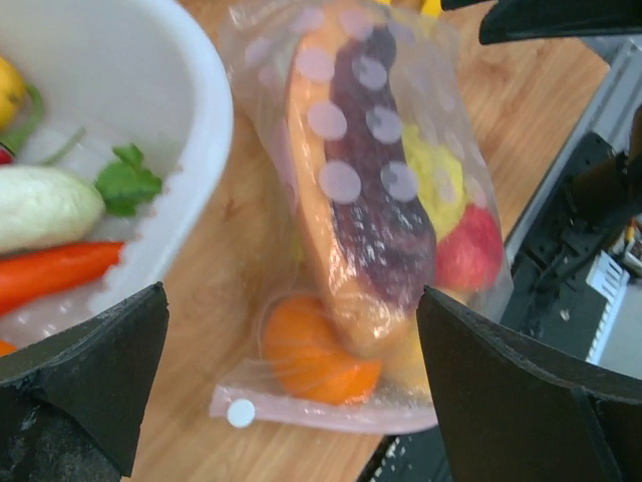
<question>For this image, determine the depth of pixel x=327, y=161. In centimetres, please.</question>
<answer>25.6 centimetres.</answer>
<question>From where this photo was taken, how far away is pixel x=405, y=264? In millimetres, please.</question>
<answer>255 millimetres.</answer>
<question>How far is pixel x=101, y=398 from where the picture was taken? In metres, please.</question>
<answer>0.094 metres.</answer>
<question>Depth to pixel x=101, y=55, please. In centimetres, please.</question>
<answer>25.1 centimetres.</answer>
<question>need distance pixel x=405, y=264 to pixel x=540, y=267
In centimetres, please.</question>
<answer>23.9 centimetres.</answer>
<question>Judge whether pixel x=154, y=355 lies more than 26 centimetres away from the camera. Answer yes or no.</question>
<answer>No.</answer>
